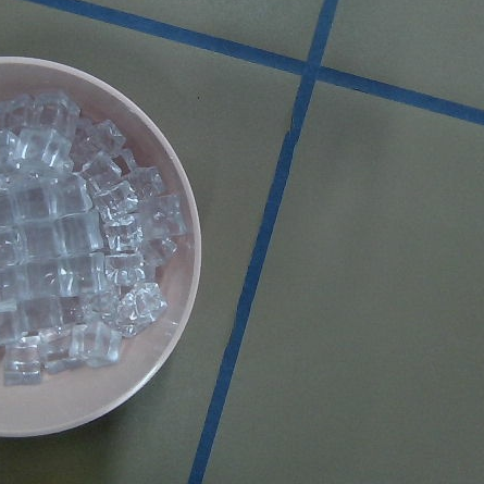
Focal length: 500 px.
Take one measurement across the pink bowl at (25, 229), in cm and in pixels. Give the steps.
Physical span: about 19.9 cm
Endpoints: (25, 58), (25, 435)
Span in pixels = 435 - 58 = 377 px
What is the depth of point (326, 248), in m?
0.359
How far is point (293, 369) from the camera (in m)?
0.363
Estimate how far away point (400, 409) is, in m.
0.364
